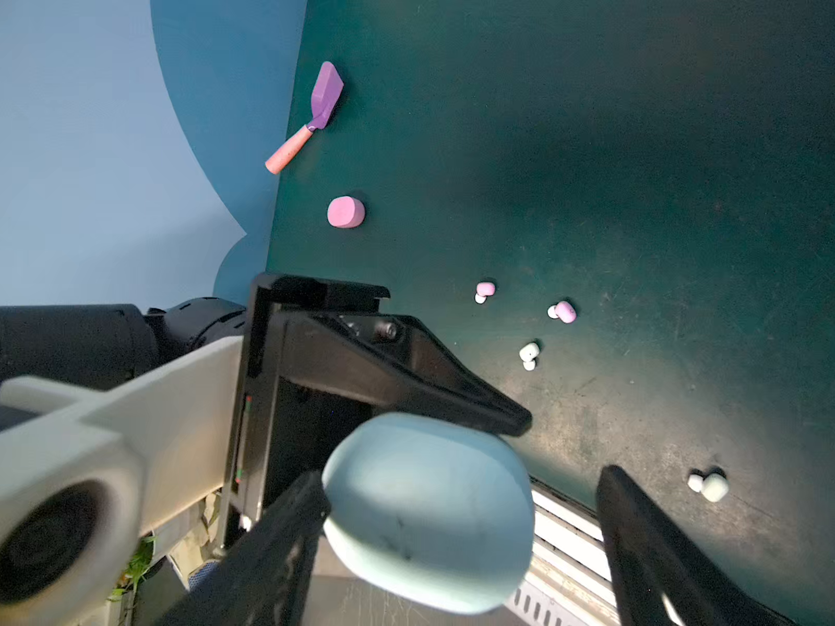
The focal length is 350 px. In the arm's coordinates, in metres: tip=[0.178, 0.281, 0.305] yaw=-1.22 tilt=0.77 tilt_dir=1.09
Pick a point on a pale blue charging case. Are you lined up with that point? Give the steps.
Pale blue charging case: pixel (428, 509)
Where the gripper would land if lowered vertically: (445, 486)
Offset right in the image ≈ 0.001 m
Offset up in the image ≈ -0.003 m
Image right, in the arm's axes = (cos(yaw), sin(yaw)) = (cos(-1.22), sin(-1.22)) = (0.344, -0.939)
Image up, in the arm's axes = (-sin(yaw), cos(yaw)) = (0.939, 0.344)
Move = offset right × image right + offset up × image up = 0.001 × (0.344, -0.939) + (-0.003) × (0.939, 0.344) = (-0.002, -0.002) m
Target = tip + move = (0.178, 0.281) + (-0.002, -0.002) = (0.176, 0.279) m
Distance to move = √((-0.002)² + (-0.002)²) = 0.003 m
Lined up (within 0.02 m)? 0.003 < 0.02, so yes
